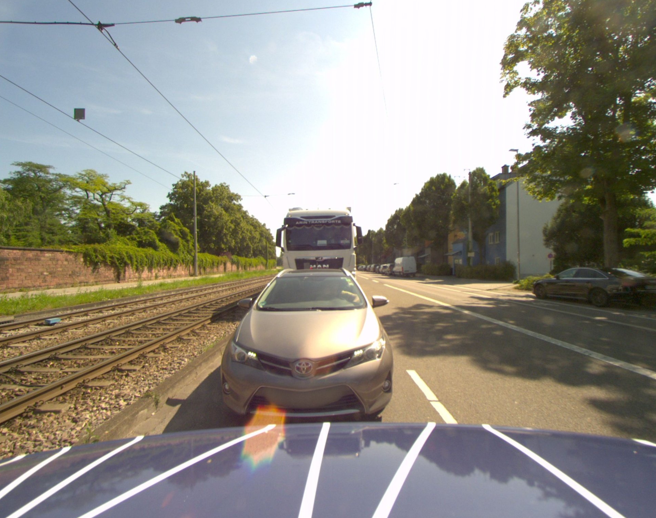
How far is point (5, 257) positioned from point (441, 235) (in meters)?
39.2

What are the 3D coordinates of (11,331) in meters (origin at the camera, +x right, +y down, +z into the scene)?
(-7.80, 1.78, 7.59)

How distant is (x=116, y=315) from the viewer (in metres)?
10.8

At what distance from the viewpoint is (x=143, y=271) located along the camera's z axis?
24.4 meters

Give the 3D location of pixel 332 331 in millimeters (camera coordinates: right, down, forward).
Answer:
(43, 777, 3287)

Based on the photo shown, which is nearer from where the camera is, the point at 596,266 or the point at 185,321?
the point at 185,321

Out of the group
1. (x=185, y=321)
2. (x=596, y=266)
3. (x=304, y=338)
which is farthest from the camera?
(x=596, y=266)

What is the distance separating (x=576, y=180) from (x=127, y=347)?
17.4m

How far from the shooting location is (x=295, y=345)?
114 inches

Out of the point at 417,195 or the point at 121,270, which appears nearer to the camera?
the point at 121,270

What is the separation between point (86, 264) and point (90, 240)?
3057 centimetres

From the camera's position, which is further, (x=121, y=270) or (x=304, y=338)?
(x=121, y=270)

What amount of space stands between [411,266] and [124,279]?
31.2 metres

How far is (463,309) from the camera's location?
415 inches

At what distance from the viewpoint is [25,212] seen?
2868cm

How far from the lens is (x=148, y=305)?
13.0 meters

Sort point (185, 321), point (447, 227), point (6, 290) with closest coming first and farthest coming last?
1. point (185, 321)
2. point (6, 290)
3. point (447, 227)

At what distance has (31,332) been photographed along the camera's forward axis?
7.87 metres

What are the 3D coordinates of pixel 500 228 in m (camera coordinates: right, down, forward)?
(17.90, -3.09, 32.36)

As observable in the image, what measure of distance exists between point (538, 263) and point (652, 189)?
2011cm

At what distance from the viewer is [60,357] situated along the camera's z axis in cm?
545

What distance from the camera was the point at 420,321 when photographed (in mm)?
8578

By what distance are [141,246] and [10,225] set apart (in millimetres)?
12776
